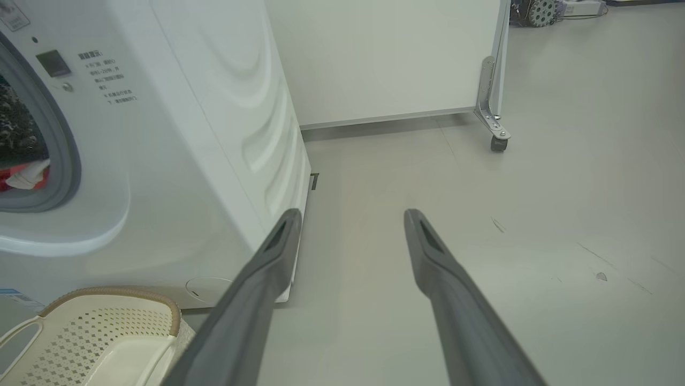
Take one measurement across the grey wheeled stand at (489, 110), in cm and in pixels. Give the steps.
True size ≈ 25.6 cm
Edges: (481, 66), (498, 151)
Apparent size = √((498 − 481)² + (151 − 66)²) = 87 px
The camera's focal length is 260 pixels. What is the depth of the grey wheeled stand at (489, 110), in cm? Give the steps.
Depth = focal length × true size ÷ apparent size = 260 × 25.6 ÷ 87 = 76.5 cm
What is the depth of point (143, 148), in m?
0.255
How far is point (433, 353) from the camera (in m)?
0.409
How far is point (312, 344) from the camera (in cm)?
44.8
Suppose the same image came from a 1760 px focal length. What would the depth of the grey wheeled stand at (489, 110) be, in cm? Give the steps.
Depth = focal length × true size ÷ apparent size = 1760 × 25.6 ÷ 87 = 517.9 cm
